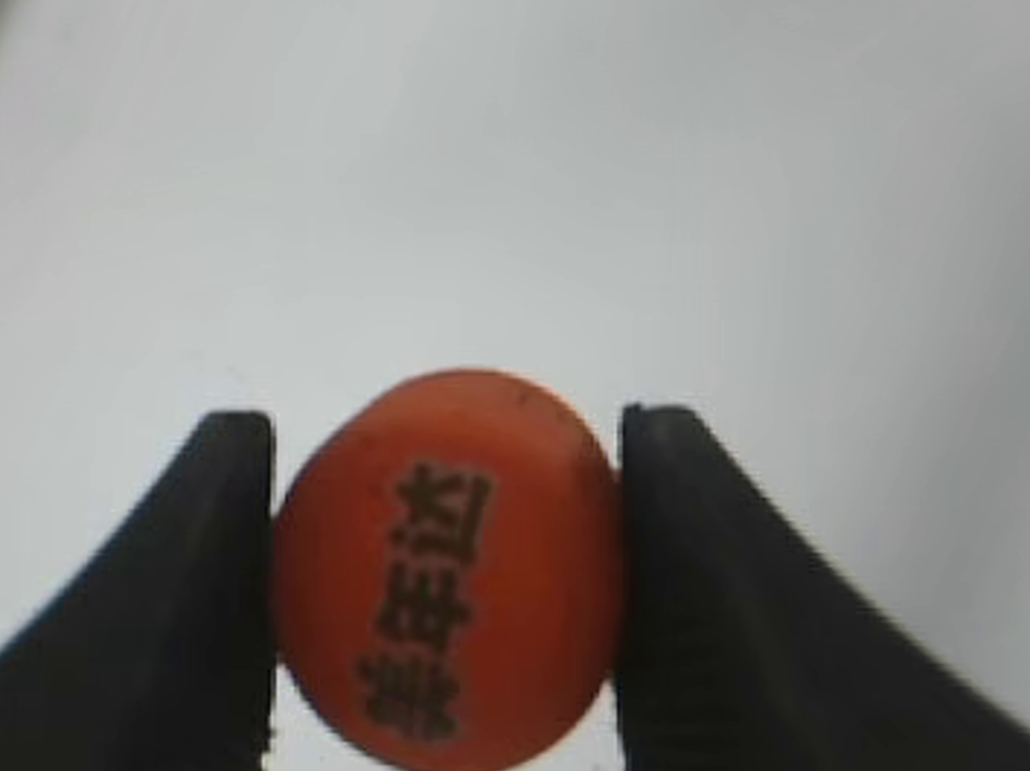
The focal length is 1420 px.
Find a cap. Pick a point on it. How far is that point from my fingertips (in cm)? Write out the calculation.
Where the fingertips would meet: at (451, 524), depth ≈ 12.1 cm
Cap: at (452, 568), depth ≈ 10.5 cm
Forward = object depth - fingertip depth = 10.5 - 12.1 = -1.6 cm
Right of the fingertips ≈ 0.0 cm
Down from the fingertips ≈ 0.0 cm
Total distance = √(forward² + right² + down²) = √((-1.6)² + 0.0² + 0.0²) = 1.6 cm
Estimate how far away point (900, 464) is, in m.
0.319
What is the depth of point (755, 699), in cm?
7.7
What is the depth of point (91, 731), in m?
0.074
